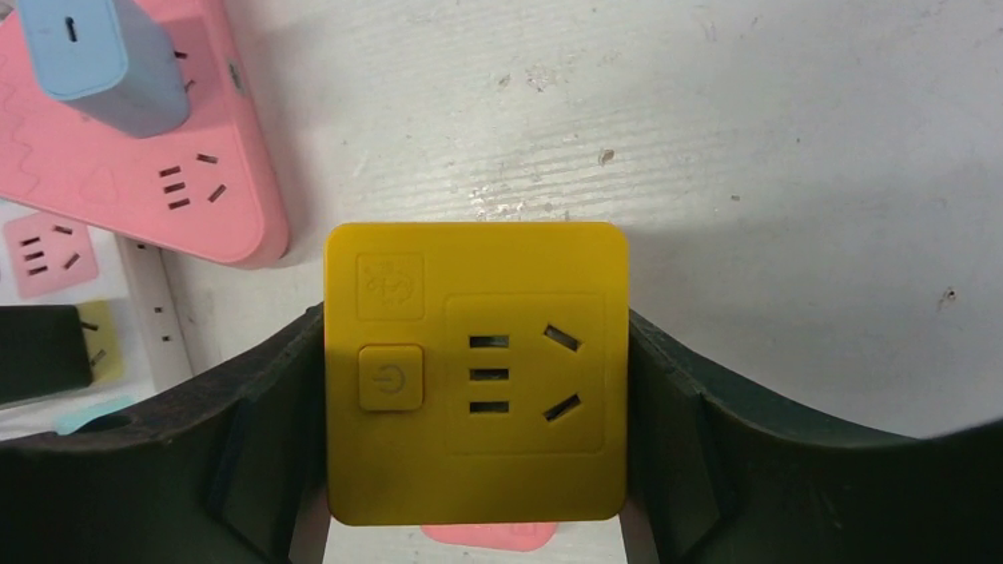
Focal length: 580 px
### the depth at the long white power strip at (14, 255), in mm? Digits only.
235

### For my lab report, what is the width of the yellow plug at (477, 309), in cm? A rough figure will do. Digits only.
6

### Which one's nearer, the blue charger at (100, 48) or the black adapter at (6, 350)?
blue charger

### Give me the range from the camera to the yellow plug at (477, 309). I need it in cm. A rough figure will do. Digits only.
11

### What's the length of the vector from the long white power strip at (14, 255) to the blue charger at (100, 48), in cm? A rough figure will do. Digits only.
12

